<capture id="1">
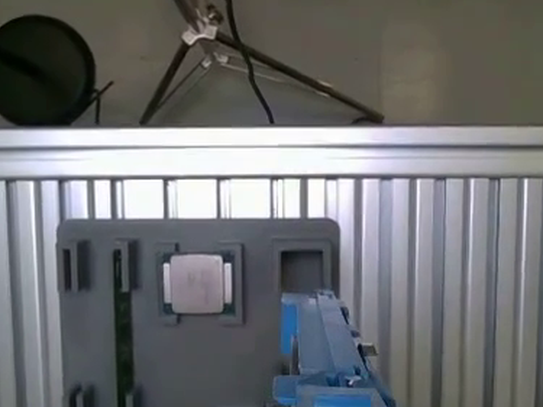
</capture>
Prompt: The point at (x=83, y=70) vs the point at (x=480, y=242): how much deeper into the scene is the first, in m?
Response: Approximately 0.744 m.

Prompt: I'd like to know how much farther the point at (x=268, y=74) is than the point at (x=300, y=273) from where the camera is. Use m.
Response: Approximately 0.781 m.

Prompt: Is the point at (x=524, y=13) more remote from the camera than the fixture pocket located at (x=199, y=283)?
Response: Yep.

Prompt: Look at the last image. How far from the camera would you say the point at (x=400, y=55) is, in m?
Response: Approximately 1.219 m.

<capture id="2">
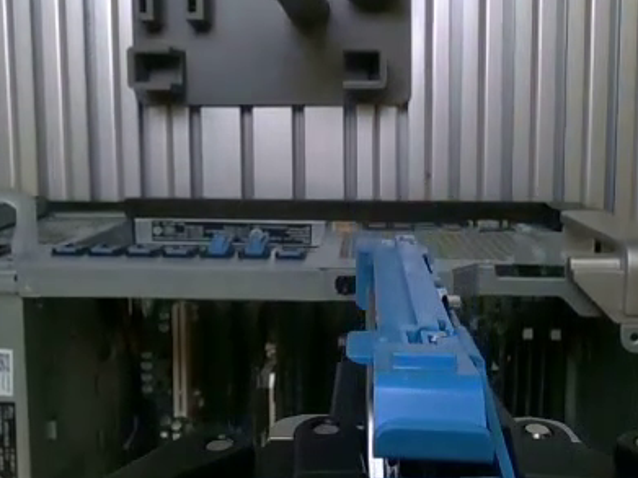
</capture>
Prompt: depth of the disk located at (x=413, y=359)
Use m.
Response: Approximately 0.125 m.

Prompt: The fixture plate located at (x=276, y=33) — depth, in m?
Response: Approximately 0.472 m.

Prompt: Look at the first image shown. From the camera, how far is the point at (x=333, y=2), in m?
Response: Approximately 1.223 m.

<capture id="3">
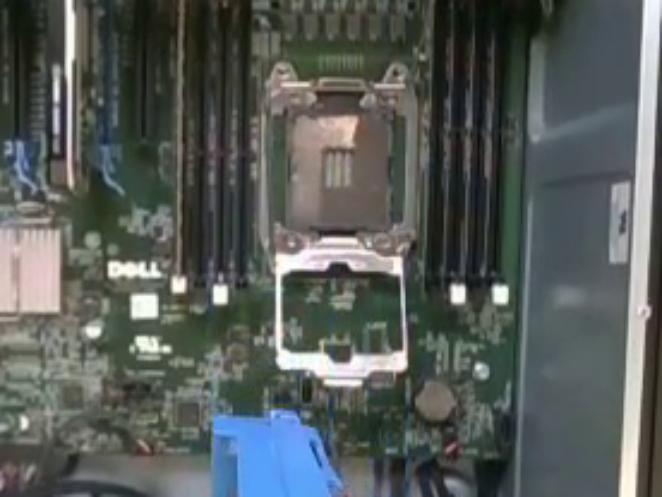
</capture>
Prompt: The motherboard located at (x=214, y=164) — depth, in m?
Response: Approximately 0.474 m.

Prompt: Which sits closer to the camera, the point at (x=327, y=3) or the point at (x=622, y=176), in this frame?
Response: The point at (x=622, y=176).

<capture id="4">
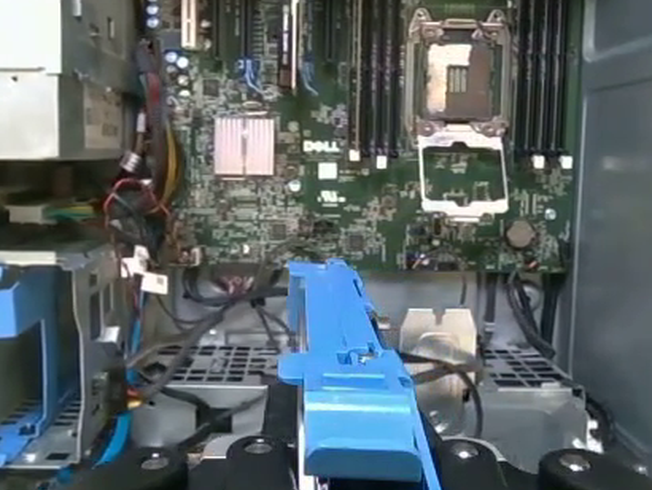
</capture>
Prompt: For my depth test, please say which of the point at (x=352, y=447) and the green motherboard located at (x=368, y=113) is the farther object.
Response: The green motherboard located at (x=368, y=113).

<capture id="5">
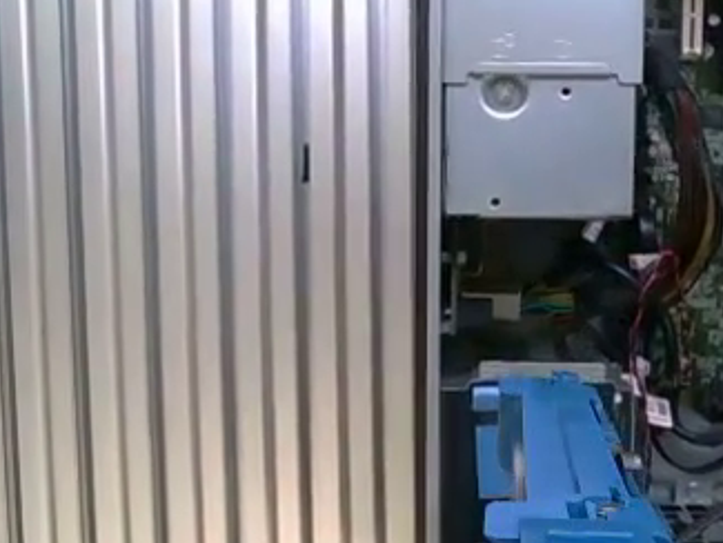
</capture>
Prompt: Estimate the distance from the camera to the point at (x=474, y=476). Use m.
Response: Approximately 0.305 m.

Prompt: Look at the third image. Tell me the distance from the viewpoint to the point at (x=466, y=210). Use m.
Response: Approximately 0.491 m.

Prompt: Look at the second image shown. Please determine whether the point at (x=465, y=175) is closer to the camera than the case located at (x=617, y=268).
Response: Nope.

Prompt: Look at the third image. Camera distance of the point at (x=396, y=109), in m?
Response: Approximately 0.487 m.

